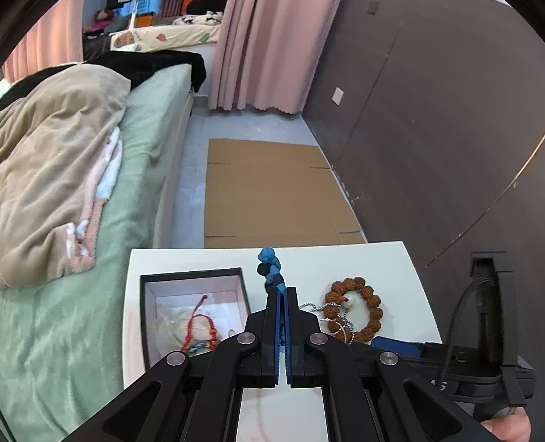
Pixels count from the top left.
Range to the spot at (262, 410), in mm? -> 176 millimetres
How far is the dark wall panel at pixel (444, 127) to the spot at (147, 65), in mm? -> 1160 millimetres
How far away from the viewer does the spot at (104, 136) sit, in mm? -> 355 millimetres
